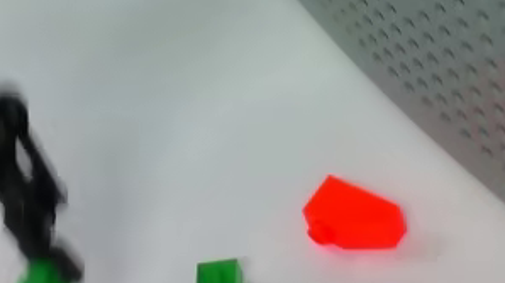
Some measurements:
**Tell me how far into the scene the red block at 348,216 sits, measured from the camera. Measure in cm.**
37.8 cm

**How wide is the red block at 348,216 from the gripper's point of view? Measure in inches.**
0.9 in

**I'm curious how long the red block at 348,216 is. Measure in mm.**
35 mm

